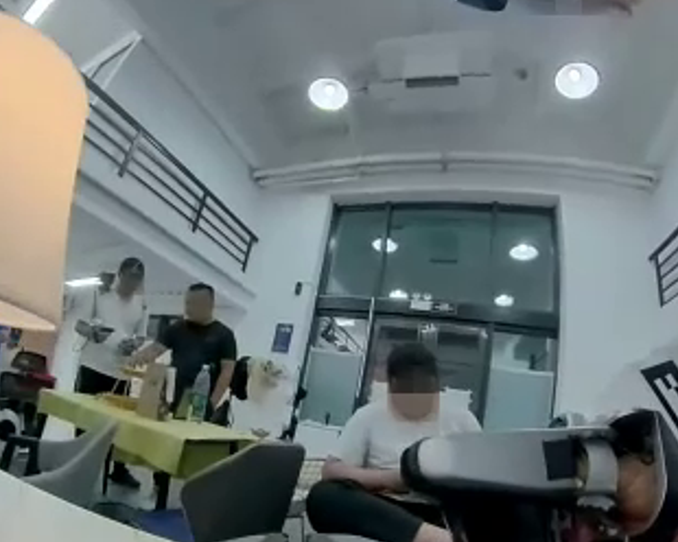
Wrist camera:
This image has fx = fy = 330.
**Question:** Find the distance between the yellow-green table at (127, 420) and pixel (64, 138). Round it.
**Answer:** about 1.3 metres

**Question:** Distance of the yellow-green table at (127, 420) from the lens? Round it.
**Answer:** about 1.1 metres

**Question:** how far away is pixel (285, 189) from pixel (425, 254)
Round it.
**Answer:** about 2.6 metres

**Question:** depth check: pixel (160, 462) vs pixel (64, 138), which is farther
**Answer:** pixel (160, 462)

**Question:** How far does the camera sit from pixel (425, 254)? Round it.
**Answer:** about 5.1 metres

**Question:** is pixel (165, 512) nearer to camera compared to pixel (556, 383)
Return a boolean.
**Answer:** true

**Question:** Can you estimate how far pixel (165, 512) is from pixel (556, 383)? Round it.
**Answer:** about 4.3 metres

